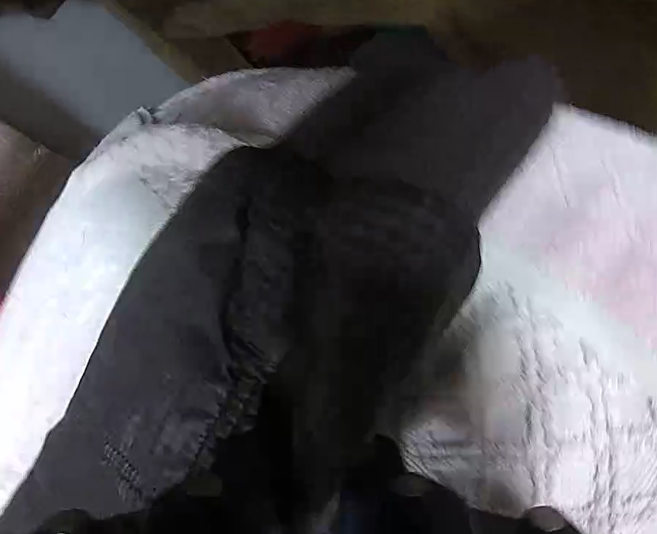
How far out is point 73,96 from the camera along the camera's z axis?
63.7 cm

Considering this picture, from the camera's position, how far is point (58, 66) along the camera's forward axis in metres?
0.594

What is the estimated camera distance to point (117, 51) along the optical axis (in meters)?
0.643

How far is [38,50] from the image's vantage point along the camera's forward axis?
1.826 feet

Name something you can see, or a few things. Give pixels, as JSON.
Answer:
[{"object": "sleeve", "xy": [264, 290]}]

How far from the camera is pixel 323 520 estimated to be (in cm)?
9.7

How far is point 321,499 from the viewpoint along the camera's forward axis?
9.8cm

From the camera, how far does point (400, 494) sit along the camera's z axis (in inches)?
3.08

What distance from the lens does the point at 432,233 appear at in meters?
0.115
